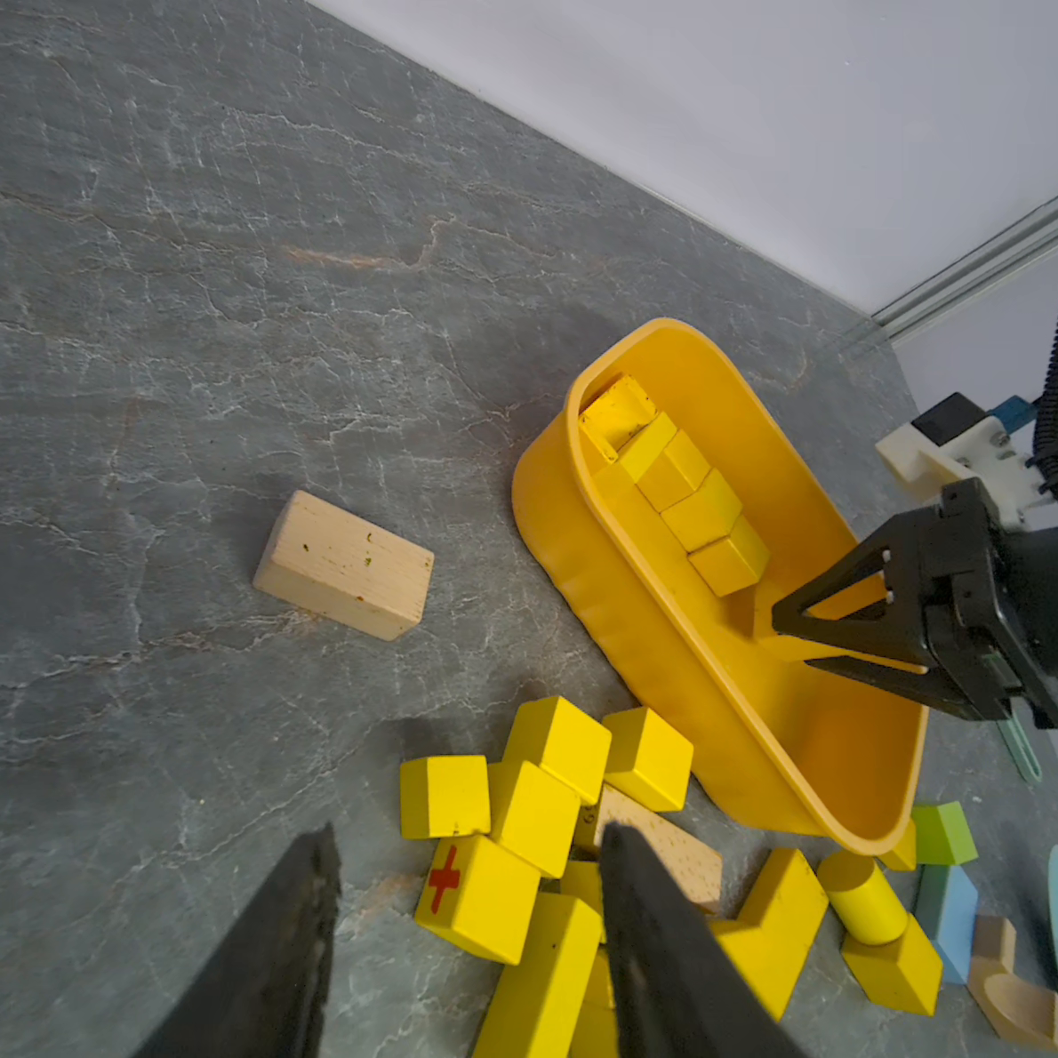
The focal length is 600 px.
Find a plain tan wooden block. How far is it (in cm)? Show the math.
Pixel: (345, 565)
Edges: (270, 535), (424, 605)
Apparent size = sqrt((424 - 270)^2 + (605 - 535)^2) = 169 px
Physical size: about 6.2 cm
Distance = focal length * physical size / apparent size = 600 * 6.2 / 169 = 22.0 cm
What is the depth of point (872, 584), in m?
0.305
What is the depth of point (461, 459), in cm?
30.3
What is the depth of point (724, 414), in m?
0.348
